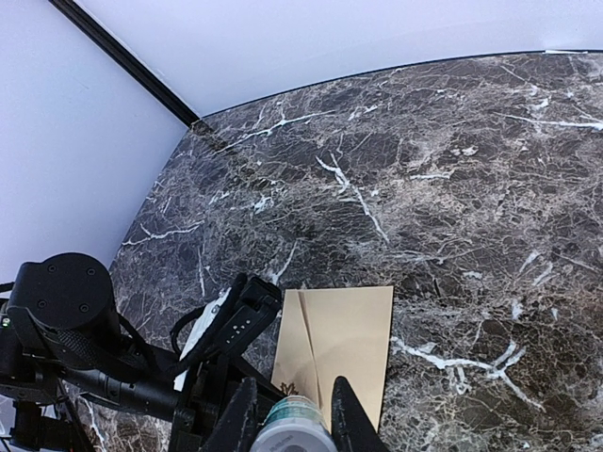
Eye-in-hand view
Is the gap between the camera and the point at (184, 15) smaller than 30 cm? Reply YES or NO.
NO
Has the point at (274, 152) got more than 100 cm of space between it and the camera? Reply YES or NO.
NO
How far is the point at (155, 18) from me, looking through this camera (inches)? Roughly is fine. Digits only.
20
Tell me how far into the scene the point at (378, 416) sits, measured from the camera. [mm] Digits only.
212
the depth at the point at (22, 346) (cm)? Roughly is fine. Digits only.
16
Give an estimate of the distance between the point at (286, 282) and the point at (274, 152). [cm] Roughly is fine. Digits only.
22
